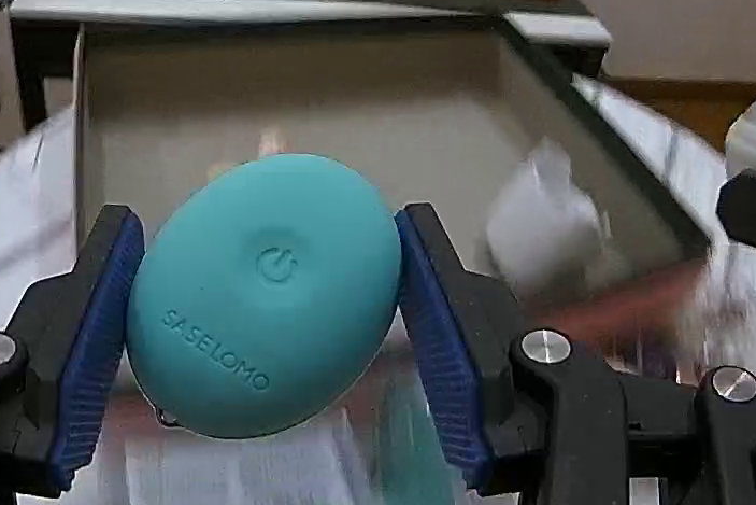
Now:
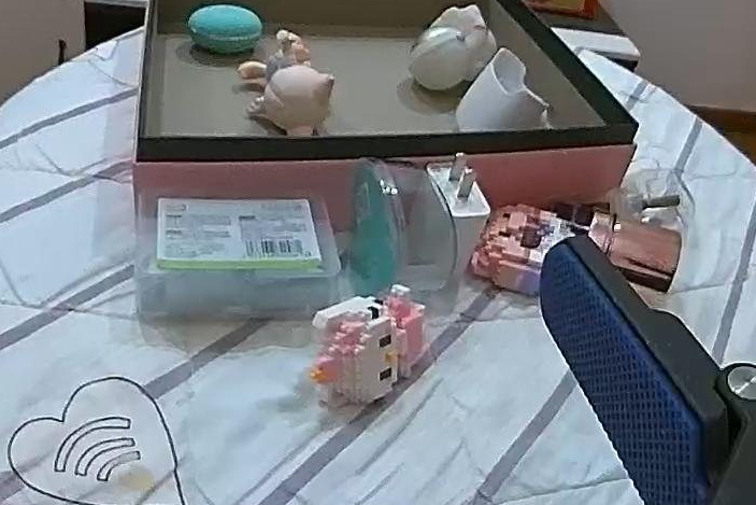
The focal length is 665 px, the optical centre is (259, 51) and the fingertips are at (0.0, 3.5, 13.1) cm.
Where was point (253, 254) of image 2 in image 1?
out of view
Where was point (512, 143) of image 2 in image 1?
[579, 289]
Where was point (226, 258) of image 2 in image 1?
out of view
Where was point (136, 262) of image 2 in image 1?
out of view
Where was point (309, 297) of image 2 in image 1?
out of view
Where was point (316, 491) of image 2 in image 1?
out of view
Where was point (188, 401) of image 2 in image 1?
out of view
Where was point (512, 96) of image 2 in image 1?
[568, 218]
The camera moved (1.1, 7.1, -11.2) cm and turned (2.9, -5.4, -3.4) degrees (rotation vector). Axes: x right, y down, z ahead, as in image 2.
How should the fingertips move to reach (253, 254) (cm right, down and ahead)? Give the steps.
In image 1: out of view, so can't triangulate
Estimated depth ≈ 27.1 cm
Right of the camera ≈ -0.3 cm
Down from the camera ≈ 8.6 cm
From the fingertips = (right, down, depth) - fingertips = (-0.3, 8.6, 27.1) - (0.0, 3.5, 13.1) = (-0.3, 5.1, 14.0) cm
Between the fingers? no
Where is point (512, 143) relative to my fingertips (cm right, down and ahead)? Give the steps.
In image 1: (579, 289)
Lens distortion: too large to triangulate
Estimated depth ≈ 32.1 cm
Right of the camera ≈ 12.9 cm
Down from the camera ≈ 4.7 cm
From the fingertips = (right, down, depth) - fingertips = (12.9, 4.7, 32.1) - (0.0, 3.5, 13.1) = (12.9, 1.2, 19.0) cm
Between the fingers? no
